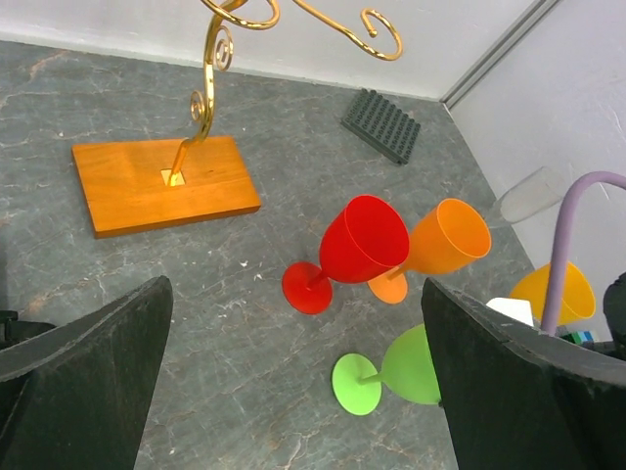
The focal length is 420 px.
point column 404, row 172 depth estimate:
79.4 cm
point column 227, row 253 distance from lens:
54.1 cm
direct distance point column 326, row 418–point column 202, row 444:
14.6 cm
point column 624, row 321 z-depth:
23.6 cm
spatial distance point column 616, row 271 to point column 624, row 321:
64.2 cm
